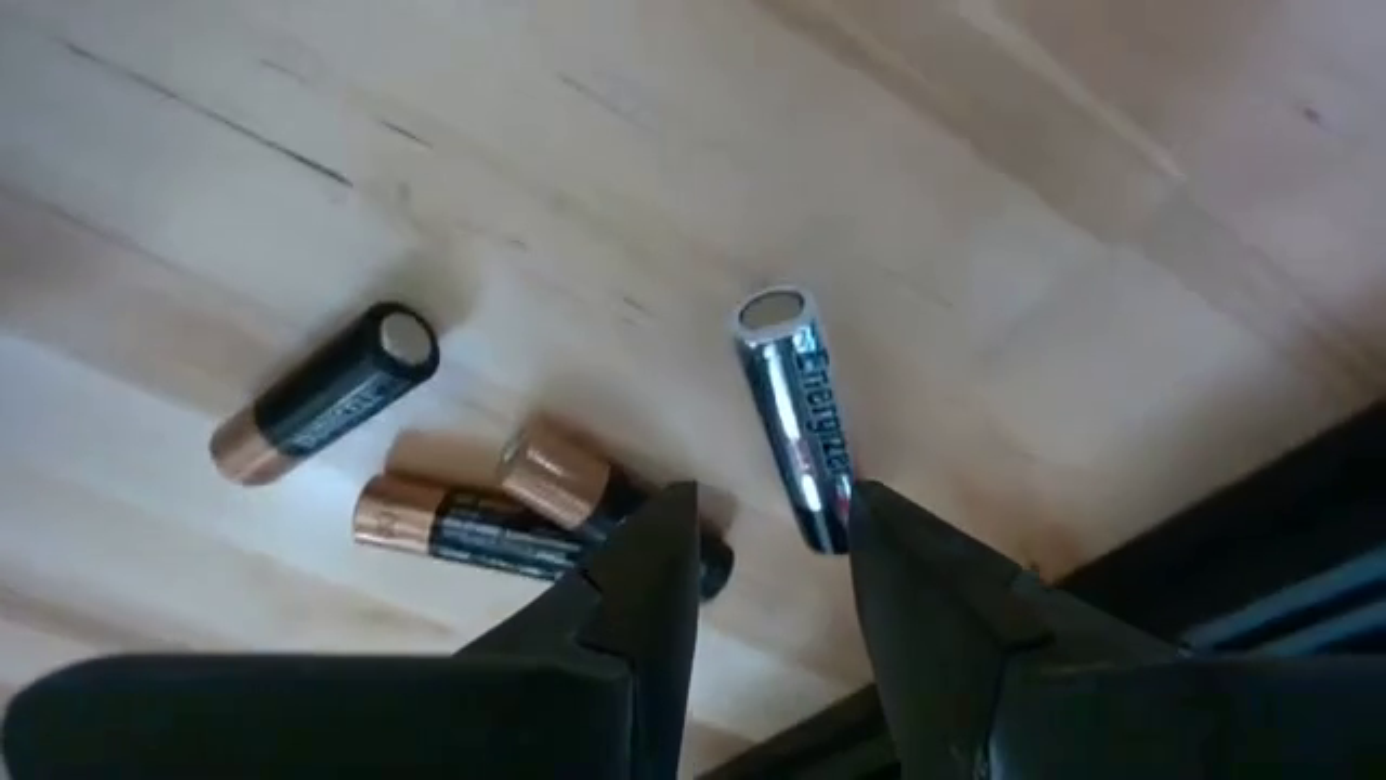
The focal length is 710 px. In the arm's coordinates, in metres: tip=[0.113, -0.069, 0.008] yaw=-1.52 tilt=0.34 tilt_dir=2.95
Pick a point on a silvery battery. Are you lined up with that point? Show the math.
Silvery battery: pixel (791, 423)
Where the gripper would land: (768, 475)
Offset right in the picture ≈ 0.003 m
Offset up in the picture ≈ 0.013 m
Picture right, in the arm's axes = (cos(yaw), sin(yaw)) = (cos(-1.52), sin(-1.52)) = (0.051, -0.999)
Picture up, in the arm's axes = (-sin(yaw), cos(yaw)) = (0.999, 0.051)
Move = offset right × picture right + offset up × picture up = 0.003 × (0.051, -0.999) + 0.013 × (0.999, 0.051) = (0.013, -0.002) m
Target = tip + move = (0.113, -0.069) + (0.013, -0.002) = (0.126, -0.071) m
Distance to move = √(0.013² + (-0.002)²) = 0.013 m
Lined up (within 0.02 m)? 0.013 < 0.02, so yes
